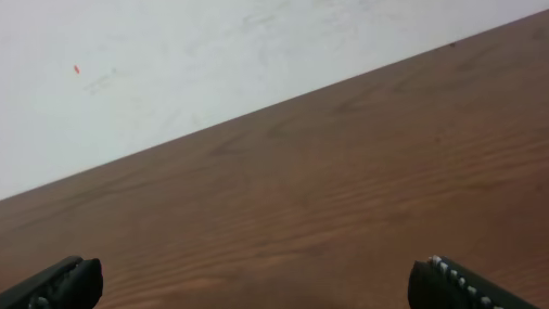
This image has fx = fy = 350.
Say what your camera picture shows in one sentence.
It shows a bare brown wood-grain surface beside a white one, with two black gripper fingers at the lower corners.

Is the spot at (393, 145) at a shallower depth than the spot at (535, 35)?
yes

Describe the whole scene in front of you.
A dark brown wood-grain surface fills most of the view, with a plain white area above it that has a small red mark and faint smudges. The edge between them slants upward to the right. Two black gripper fingers show at the bottom left and bottom right corners, and nothing is between them.

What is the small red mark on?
The small red mark is on the white surface.

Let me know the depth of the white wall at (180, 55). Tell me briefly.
About 56.1cm.

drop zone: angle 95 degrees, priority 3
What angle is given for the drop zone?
The angle given for the drop zone is 95 degrees.

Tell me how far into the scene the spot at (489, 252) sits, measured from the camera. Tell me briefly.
Depth: 27.8cm.

